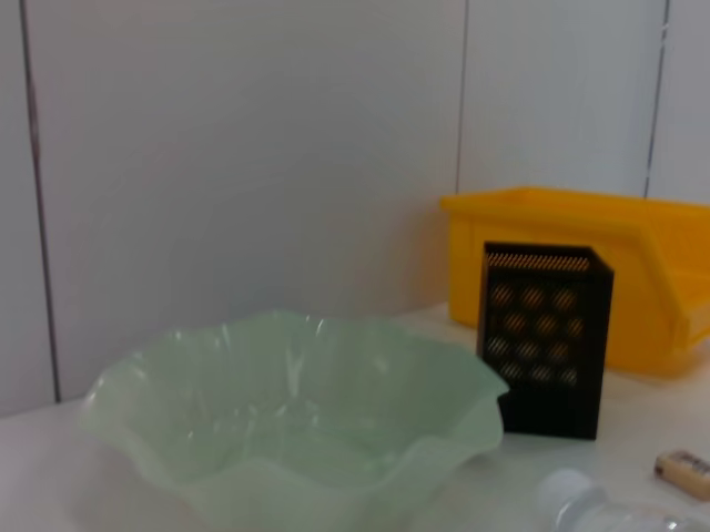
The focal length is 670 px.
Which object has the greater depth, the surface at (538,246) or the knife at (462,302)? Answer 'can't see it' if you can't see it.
can't see it

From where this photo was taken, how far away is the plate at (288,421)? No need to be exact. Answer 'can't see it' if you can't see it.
Somewhere near 43 cm.

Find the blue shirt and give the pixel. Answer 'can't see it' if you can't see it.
can't see it

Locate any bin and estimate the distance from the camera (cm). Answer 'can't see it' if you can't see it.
(544,220), 54 cm

